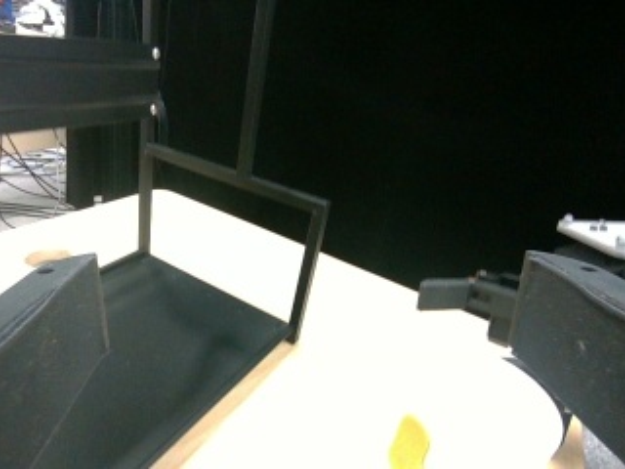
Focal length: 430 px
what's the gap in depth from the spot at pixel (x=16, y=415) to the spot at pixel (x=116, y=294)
Around 33cm.

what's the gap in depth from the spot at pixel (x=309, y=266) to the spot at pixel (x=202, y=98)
Around 89cm.

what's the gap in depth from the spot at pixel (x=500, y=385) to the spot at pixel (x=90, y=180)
Around 95cm.

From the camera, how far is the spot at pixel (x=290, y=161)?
Around 118cm.

